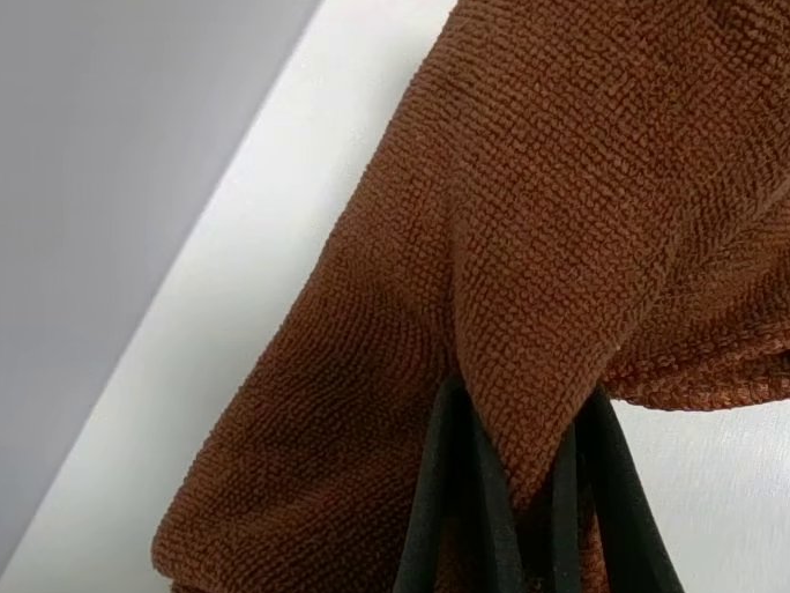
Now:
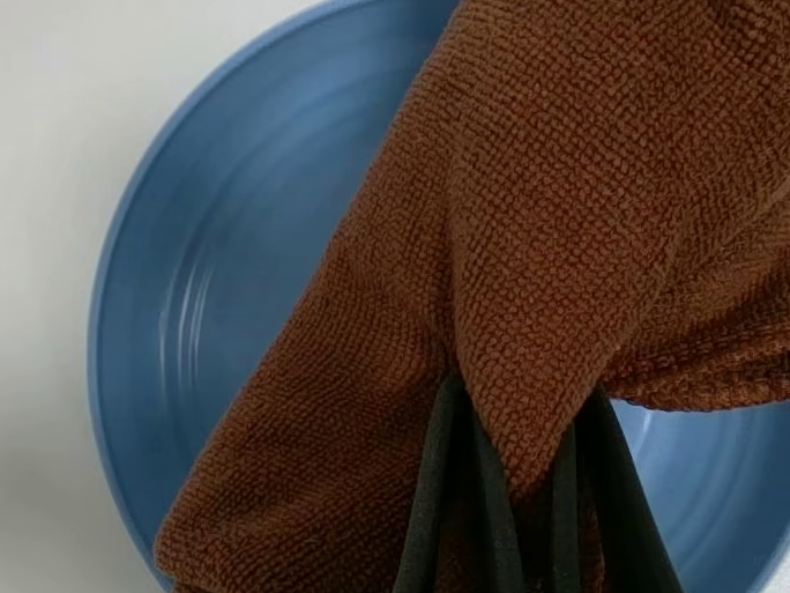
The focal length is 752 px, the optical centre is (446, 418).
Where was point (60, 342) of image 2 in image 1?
out of view
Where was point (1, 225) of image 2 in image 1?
out of view
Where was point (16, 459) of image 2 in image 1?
out of view
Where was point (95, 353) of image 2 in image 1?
out of view
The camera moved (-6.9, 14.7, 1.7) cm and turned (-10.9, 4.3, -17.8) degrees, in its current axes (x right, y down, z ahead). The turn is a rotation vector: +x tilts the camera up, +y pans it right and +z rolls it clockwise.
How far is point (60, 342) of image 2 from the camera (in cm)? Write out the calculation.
Match in image 1: out of view, so can't triangulate
Depth by eye ≈ 25.9 cm
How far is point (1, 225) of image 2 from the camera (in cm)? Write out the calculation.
Match in image 1: out of view, so can't triangulate
Depth by eye ≈ 26.0 cm
